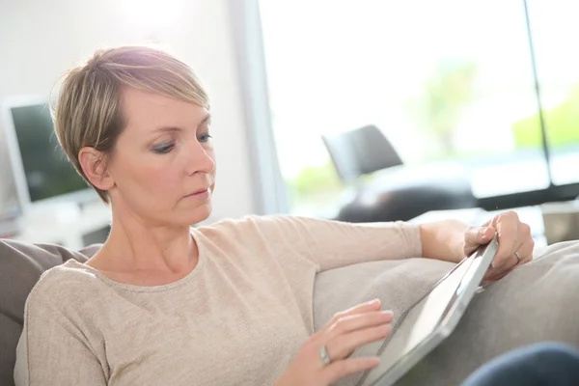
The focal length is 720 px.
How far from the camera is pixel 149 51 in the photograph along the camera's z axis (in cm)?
128

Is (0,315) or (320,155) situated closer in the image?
(0,315)

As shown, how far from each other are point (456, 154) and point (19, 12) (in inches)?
101

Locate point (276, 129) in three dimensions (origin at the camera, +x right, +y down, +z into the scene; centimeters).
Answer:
(-7, -36, 412)

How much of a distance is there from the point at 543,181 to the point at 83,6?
108 inches

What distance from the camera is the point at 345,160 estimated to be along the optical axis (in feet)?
13.2

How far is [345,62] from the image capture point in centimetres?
397

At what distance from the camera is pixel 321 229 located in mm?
1434

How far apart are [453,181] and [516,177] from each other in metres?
0.32

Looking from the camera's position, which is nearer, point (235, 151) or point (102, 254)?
point (102, 254)

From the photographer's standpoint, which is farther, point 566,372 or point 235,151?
point 235,151

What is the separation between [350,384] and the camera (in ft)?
3.81

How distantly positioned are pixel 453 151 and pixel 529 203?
1.61ft

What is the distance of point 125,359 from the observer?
1134mm

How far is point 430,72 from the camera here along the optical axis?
3805 mm

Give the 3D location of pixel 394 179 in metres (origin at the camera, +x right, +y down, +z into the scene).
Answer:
(0.57, -0.07, 3.92)

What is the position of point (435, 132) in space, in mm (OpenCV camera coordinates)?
(784, -324, 3875)

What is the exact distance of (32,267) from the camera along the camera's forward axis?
1.30 meters

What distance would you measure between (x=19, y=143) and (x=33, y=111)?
0.19 m

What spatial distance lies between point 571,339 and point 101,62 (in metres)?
0.88

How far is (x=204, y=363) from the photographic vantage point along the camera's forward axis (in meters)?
1.14

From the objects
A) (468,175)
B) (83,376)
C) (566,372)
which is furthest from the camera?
(468,175)

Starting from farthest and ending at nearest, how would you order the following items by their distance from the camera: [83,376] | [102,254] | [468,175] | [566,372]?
1. [468,175]
2. [102,254]
3. [83,376]
4. [566,372]
